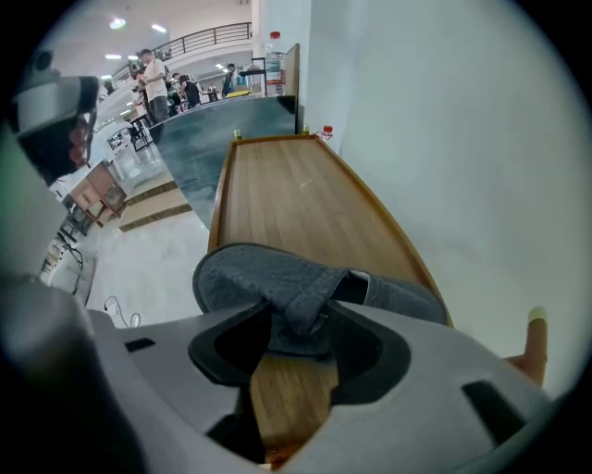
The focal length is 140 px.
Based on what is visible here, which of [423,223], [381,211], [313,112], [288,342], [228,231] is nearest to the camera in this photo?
[288,342]

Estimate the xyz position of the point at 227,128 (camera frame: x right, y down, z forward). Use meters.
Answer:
(-0.236, -0.347, 0.374)

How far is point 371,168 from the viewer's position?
40.8cm

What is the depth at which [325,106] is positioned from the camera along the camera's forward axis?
38.7 centimetres

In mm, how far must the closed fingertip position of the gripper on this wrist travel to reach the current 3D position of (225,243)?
139

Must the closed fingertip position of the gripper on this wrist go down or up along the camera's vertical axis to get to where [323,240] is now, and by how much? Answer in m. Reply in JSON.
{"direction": "up", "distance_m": 0.040}

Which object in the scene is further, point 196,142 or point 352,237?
point 196,142

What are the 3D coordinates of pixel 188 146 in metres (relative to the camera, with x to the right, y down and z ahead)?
(-0.388, -0.301, 0.372)

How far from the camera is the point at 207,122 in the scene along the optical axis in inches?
13.28

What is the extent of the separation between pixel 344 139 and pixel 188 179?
2.138ft

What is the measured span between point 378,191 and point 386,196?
3.5 centimetres

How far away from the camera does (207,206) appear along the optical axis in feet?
1.984

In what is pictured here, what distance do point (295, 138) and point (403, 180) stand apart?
14.36 inches

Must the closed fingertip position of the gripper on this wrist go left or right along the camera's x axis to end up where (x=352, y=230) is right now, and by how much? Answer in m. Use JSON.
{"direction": "right", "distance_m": 0.099}

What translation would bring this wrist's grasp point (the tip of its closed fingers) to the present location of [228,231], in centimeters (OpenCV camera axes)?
(-10.2, -5.2, 9.9)

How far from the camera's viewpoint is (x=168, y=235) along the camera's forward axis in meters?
1.015

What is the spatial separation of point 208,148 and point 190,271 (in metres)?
0.885

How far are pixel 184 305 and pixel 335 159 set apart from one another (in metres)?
1.173

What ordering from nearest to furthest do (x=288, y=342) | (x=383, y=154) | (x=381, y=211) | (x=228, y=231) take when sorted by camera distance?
(x=288, y=342), (x=228, y=231), (x=381, y=211), (x=383, y=154)

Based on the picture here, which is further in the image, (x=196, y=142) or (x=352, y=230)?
(x=196, y=142)

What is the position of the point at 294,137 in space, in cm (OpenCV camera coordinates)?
(-1.0, -32.2, 42.4)

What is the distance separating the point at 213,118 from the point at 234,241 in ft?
1.445

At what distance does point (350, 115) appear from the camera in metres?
0.404

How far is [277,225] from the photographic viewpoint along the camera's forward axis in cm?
22.0

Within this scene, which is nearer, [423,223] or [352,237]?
[352,237]

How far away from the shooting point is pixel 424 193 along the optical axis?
0.869ft

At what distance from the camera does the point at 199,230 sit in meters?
1.048
